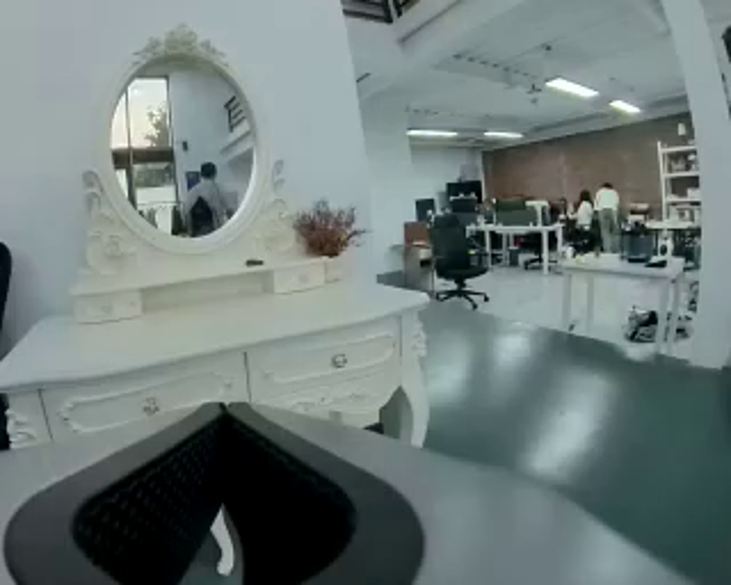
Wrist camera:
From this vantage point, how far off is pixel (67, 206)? 68.0 cm.
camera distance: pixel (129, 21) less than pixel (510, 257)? Yes.
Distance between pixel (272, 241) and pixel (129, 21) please 84.8 cm.
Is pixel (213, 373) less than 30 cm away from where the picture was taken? No.
